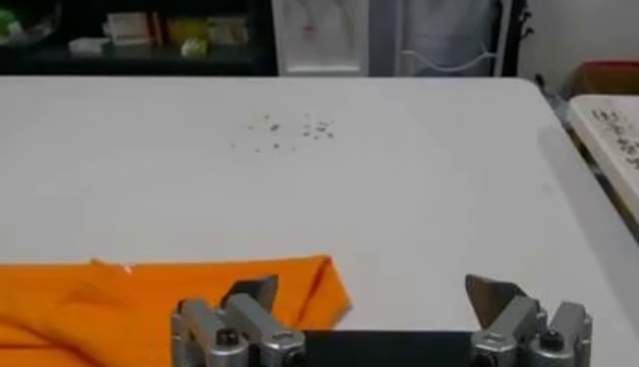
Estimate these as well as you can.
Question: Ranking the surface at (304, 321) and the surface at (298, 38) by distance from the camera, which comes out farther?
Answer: Of the surface at (304, 321) and the surface at (298, 38), the more distant from the viewpoint is the surface at (298, 38).

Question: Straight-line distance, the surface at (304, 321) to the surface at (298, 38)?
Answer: Taking depth into account, the surface at (304, 321) and the surface at (298, 38) are 1331 millimeters apart.

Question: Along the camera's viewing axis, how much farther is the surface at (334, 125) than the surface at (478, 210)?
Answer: Along the optical axis, the surface at (334, 125) is offset behind the surface at (478, 210) by 146 millimeters.

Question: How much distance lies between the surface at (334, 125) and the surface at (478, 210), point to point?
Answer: The 3D distance between the surface at (334, 125) and the surface at (478, 210) comes to 214 millimeters.

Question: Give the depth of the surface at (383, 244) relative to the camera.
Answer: The surface at (383, 244) lies at roughly 413 millimeters from the camera.

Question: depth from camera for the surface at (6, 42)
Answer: Relative to the camera, the surface at (6, 42) sits at a depth of 1773 millimeters.

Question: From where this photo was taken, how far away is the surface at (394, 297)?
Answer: The surface at (394, 297) sits 365 millimeters from the camera.

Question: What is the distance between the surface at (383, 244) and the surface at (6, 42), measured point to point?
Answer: The distance separating the surface at (383, 244) and the surface at (6, 42) is roughly 1857 millimeters.

